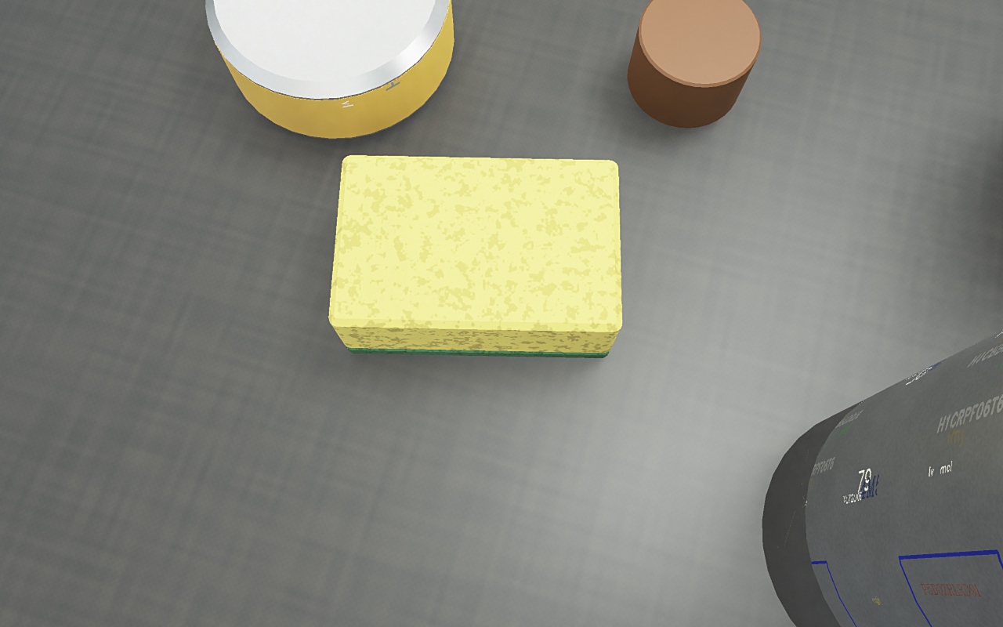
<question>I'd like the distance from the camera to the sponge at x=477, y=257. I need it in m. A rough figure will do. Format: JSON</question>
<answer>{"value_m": 0.26}</answer>
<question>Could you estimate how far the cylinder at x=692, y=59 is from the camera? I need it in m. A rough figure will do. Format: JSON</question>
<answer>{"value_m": 0.29}</answer>
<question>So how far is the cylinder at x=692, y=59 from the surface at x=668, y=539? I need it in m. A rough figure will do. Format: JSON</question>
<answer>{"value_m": 0.16}</answer>
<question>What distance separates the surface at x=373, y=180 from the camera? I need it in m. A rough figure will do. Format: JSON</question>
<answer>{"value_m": 0.27}</answer>
